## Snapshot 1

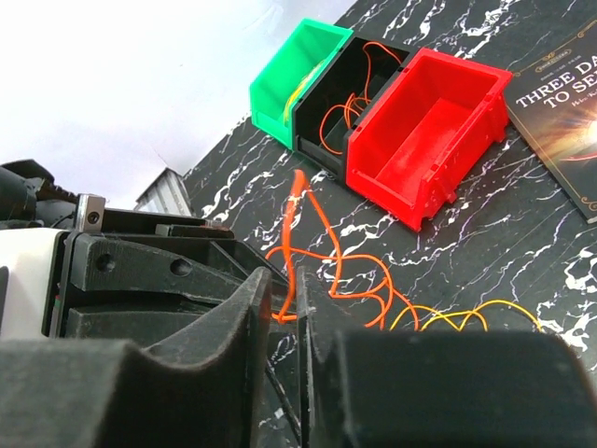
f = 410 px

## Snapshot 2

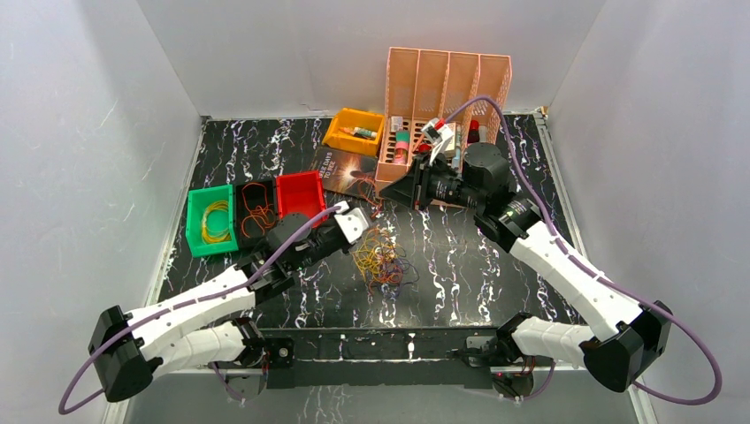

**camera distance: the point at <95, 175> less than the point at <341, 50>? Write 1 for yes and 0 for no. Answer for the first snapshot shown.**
0

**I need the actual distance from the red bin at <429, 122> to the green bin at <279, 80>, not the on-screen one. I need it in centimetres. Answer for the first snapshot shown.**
26.3 cm

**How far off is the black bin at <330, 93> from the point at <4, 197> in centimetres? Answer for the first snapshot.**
44.6 cm

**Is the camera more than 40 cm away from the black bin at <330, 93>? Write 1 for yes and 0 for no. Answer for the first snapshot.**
1

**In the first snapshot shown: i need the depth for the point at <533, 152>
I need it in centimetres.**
43.7 cm

